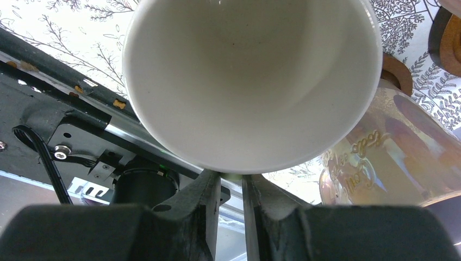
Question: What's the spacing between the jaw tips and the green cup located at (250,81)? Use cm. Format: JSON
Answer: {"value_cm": 5.2}

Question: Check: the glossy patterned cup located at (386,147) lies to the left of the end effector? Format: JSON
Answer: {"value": false}

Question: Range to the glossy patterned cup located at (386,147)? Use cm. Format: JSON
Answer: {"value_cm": 14.5}

